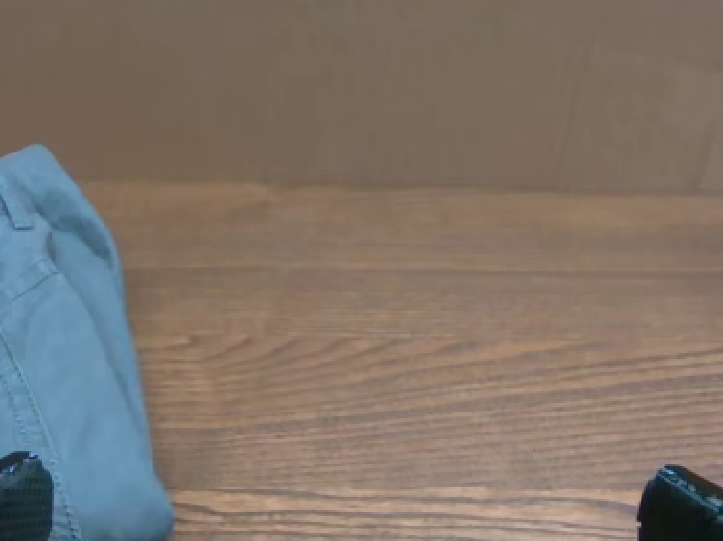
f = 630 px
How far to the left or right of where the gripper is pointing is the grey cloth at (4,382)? left by 14.5 cm
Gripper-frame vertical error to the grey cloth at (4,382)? down by 8.5 cm
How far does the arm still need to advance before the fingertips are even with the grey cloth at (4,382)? 14.1 cm
